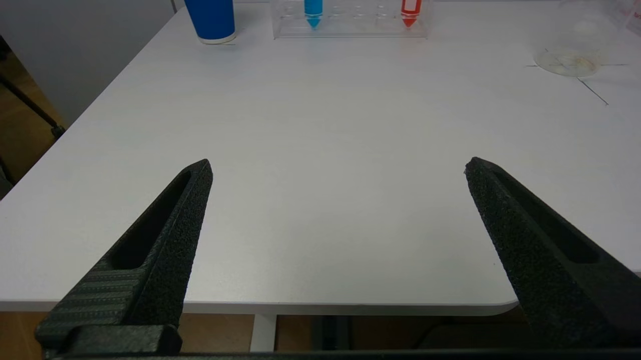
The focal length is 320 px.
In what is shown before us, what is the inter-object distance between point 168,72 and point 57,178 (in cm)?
20.8

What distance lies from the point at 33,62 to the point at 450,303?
1.041 m

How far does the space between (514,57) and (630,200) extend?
0.276 metres

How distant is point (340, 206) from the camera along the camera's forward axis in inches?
10.72

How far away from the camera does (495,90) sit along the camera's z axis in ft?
1.319

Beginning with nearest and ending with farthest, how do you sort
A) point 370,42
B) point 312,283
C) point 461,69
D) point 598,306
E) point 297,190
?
1. point 598,306
2. point 312,283
3. point 297,190
4. point 461,69
5. point 370,42

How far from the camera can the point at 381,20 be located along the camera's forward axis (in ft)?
1.717

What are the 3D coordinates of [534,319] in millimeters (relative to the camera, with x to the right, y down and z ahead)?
(56, 37, 82)

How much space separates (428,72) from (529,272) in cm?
40.0

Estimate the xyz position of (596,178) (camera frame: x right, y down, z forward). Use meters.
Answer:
(0.255, 0.001, 0.292)

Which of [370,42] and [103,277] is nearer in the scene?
[103,277]

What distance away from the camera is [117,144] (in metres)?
0.334

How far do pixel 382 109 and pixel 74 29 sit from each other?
750 millimetres

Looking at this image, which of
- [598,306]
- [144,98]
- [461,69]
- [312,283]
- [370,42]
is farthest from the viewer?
[370,42]

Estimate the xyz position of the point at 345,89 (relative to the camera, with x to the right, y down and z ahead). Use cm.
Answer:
(3.5, -11.1, 40.6)

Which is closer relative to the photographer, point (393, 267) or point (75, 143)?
point (393, 267)

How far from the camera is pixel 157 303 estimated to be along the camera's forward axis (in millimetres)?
76

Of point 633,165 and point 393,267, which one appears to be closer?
point 393,267

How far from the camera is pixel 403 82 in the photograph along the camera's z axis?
1.366ft

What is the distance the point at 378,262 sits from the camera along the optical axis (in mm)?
234

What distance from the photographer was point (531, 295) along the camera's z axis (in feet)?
0.276

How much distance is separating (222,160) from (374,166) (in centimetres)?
14.7

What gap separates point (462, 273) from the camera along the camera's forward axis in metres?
0.227
